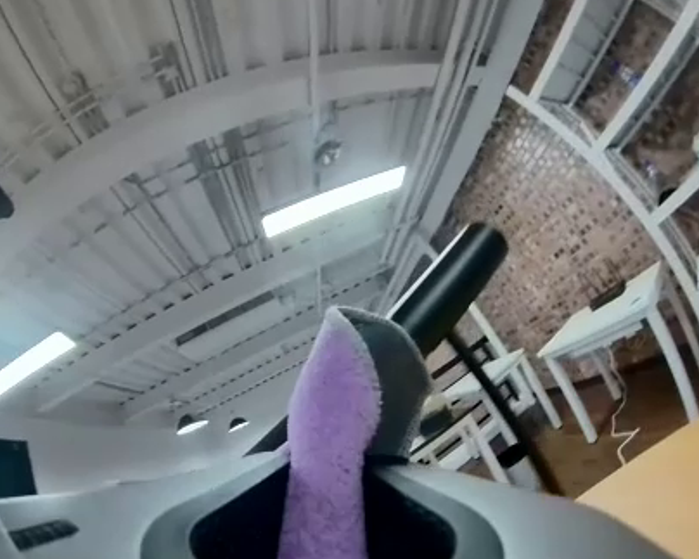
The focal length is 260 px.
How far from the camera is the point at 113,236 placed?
157.7 centimetres

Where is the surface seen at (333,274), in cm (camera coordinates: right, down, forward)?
(-24.0, -8.1, 384.8)

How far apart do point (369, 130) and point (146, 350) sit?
3.23 metres

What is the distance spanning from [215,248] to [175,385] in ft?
9.09

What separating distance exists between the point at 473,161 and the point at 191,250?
9.131 ft

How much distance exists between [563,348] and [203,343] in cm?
363.0

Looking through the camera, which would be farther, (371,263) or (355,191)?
(371,263)

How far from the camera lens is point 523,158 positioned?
6.272 feet

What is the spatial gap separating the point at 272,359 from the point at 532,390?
13.696 ft

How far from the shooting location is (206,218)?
2.07m

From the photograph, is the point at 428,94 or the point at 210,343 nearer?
the point at 428,94

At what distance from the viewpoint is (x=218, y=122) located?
1250mm

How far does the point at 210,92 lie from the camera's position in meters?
1.22

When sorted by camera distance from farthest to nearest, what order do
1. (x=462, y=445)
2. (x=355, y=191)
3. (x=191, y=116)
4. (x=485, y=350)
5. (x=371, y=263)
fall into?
(x=371, y=263)
(x=485, y=350)
(x=462, y=445)
(x=355, y=191)
(x=191, y=116)

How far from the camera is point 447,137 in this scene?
7.374 ft

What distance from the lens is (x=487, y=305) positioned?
288.1 centimetres

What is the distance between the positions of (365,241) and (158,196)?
2273 mm

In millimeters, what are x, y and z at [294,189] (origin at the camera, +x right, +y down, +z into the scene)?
(-499, -856, 2402)

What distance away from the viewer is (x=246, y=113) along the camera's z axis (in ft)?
4.26

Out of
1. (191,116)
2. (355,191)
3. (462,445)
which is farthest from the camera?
(462,445)

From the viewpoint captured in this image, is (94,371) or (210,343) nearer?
(94,371)

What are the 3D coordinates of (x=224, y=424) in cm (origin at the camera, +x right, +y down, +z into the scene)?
(-230.0, 263.4, 396.8)

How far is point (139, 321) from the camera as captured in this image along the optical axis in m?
2.36
